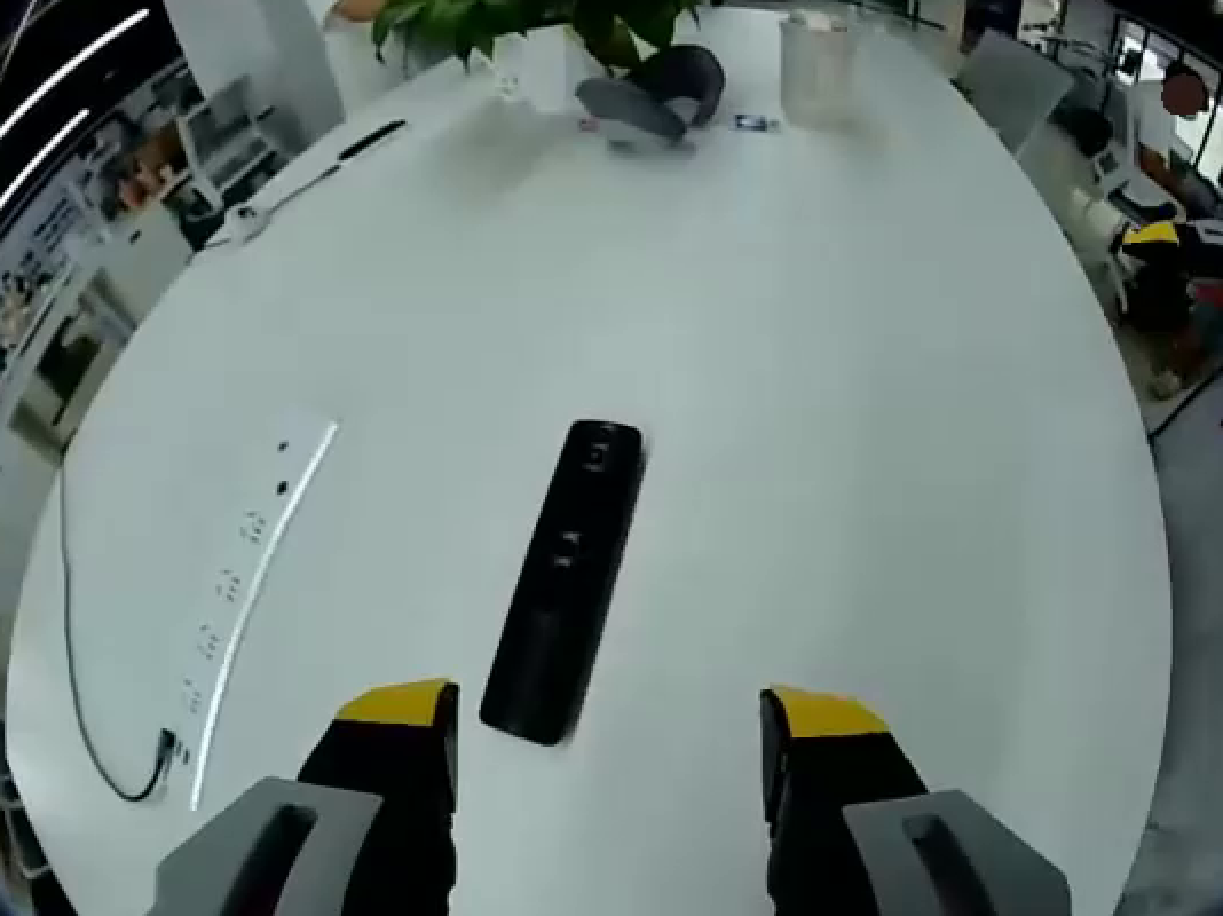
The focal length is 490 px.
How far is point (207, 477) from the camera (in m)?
0.28
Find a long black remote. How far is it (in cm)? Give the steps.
Position in the image: (562, 591)
Edges: (524, 567), (609, 592)
Apparent size = sqrt((609 - 524)^2 + (592 - 567)^2) = 89 px
Actual size: about 3.9 cm
Depth = focal length * actual size / apparent size = 490 * 3.9 / 89 = 21.5 cm
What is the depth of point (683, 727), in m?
0.18
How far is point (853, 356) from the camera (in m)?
0.26
